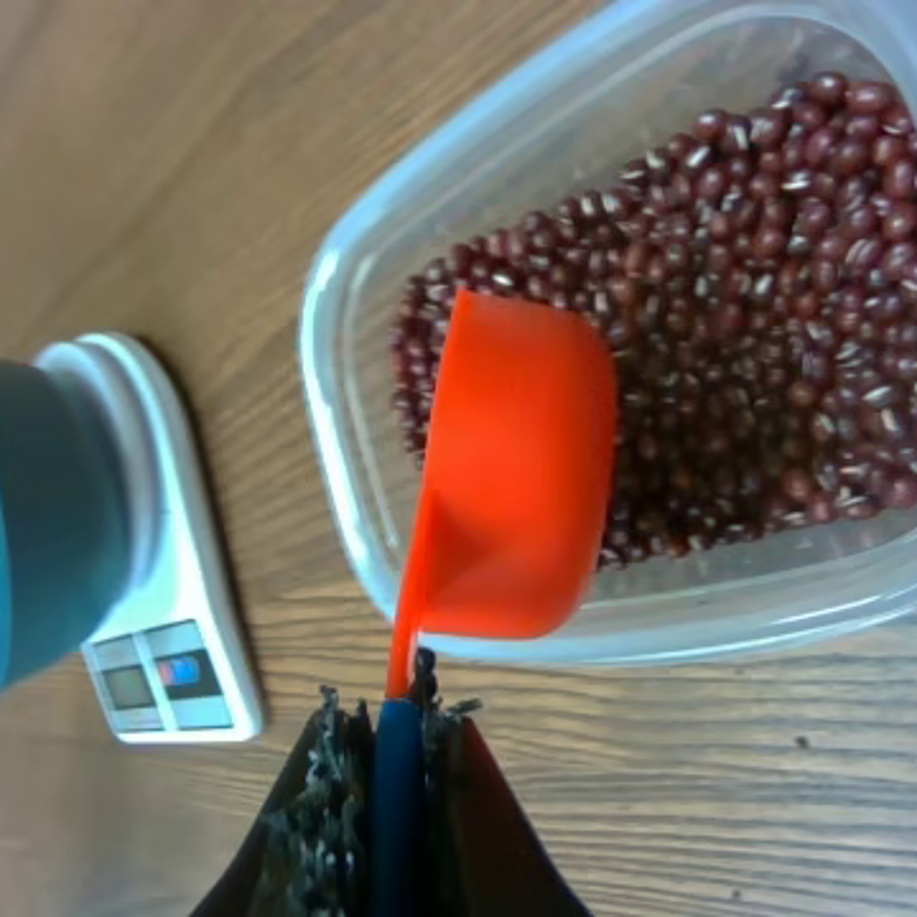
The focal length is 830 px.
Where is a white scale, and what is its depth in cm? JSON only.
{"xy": [166, 658], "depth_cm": 41.9}
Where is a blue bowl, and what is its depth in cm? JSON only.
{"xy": [3, 454], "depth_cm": 33.4}
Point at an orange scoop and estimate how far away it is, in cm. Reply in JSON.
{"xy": [523, 408], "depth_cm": 13.4}
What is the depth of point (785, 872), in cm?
22.0
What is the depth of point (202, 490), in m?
0.40
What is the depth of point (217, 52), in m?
0.37
